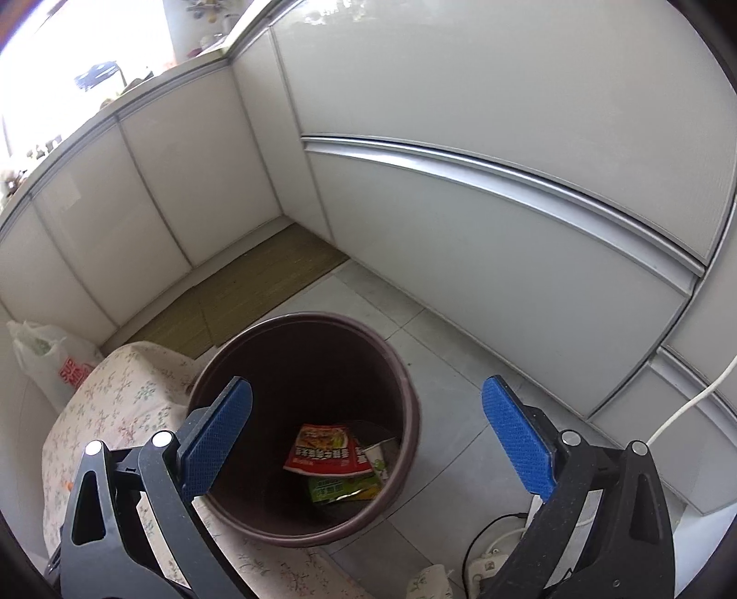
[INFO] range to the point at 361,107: 36.2 cm.
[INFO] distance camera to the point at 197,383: 28.7 cm.
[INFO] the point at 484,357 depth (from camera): 55.3 cm.
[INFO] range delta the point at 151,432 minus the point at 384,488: 9.3 cm.
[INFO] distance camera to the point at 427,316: 66.2 cm.
